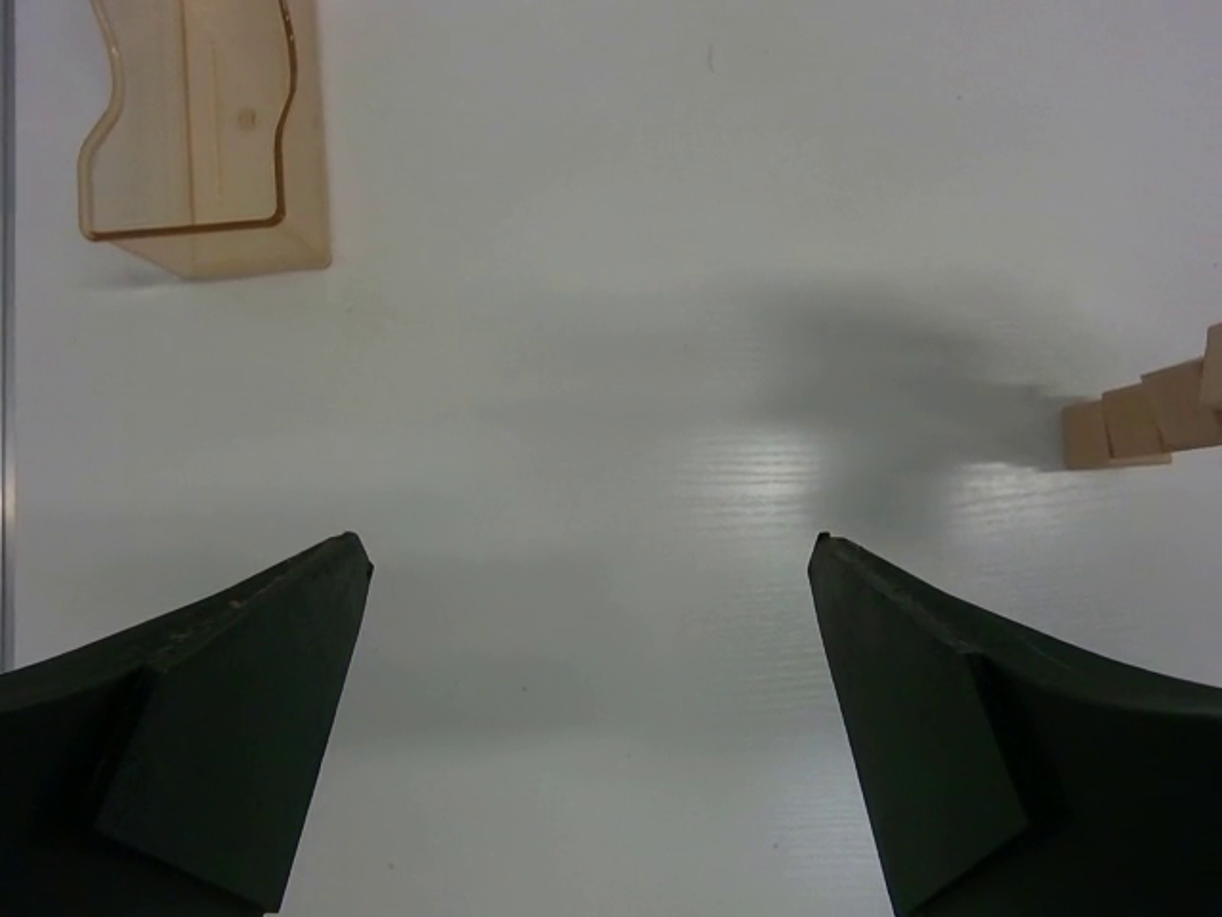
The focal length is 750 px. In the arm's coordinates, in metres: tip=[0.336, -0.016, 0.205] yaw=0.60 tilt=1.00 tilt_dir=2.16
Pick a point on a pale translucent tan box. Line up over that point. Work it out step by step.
Pale translucent tan box: pixel (201, 134)
Spot straight below the gripper: (597, 553)
Error right in the picture ≈ -0.189 m
Error up in the picture ≈ 0.200 m
Picture right, in the arm's axes = (cos(yaw), sin(yaw)) = (cos(0.60), sin(0.60)) = (0.825, 0.565)
Picture up, in the arm's axes = (-sin(yaw), cos(yaw)) = (-0.565, 0.825)
Move = error right × picture right + error up × picture up = -0.189 × (0.825, 0.565) + 0.200 × (-0.565, 0.825) = (-0.269, 0.058) m
Goal = tip + move = (0.336, -0.016) + (-0.269, 0.058) = (0.067, 0.042) m
Distance to move = √((-0.269)² + 0.058²) = 0.275 m
Already lined up (within 0.02 m)? 0.275 ≥ 0.02, so no
